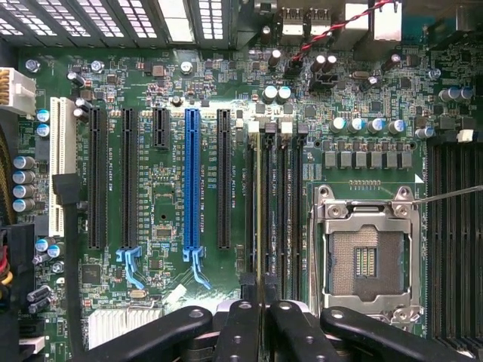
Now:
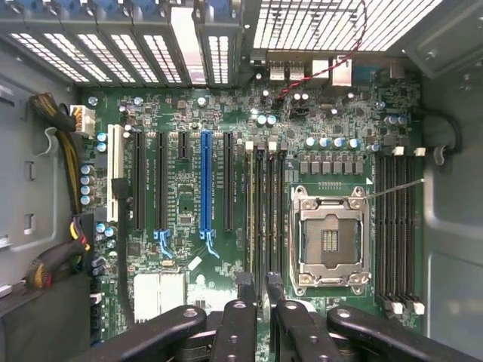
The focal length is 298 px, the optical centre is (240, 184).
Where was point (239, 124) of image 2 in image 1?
[239, 99]
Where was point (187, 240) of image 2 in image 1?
[166, 261]
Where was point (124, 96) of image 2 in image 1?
[77, 59]
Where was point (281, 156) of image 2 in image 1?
[298, 143]
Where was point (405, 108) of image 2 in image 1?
[468, 77]
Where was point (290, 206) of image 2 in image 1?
[311, 213]
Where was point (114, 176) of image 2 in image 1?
[59, 172]
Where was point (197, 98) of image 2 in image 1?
[180, 62]
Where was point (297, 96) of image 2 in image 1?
[321, 59]
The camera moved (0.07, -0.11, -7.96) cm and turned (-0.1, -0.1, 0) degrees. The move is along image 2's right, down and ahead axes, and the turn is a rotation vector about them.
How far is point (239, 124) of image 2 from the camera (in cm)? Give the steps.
In image 1: (239, 99)
Lens distortion: small
Corrected for the turn = (239, 99) rotated by (0.1, 0.1, 0) degrees = (240, 98)
Parallax in y = 98 − 124 = -26 px
Pixels from centre = 98 − 184 = -86 px
Depth = (focal length × move down − pixels from centre × move ahead) ÷ parallax = (298 × (-0.11) − (-86) × (-7.96)) ÷ (-26) = (-32.78 − 684.56) ÷ (-26) = -717.34 ÷ (-26) = 27.6 cm
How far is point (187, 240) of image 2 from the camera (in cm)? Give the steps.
In image 1: (166, 261)
Lens distortion: small
Corrected for the turn = (166, 261) rotated by (0.1, 0.1, 0) degrees = (167, 260)
Parallax in x = 167 − 187 = -20 px
Pixels from centre = 167 − 240 = -73 px
Depth = (focal length × move right − pixels from centre × move ahead) ÷ parallax = (298 × 0.07 − (-73) × (-7.96)) ÷ (-20) = (20.86 − 581.08) ÷ (-20) = -560.22 ÷ (-20) = 28.0 cm
